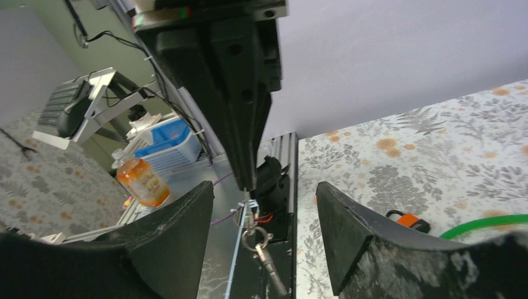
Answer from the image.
**tcp to the padlock along the approach axis, how far
In inches, please. Leave out the unit.**
5.0

**How far does the padlock sit to either side of the jaws? In inches, please. Leave out the unit. Use signs: + is right.**
+9.6

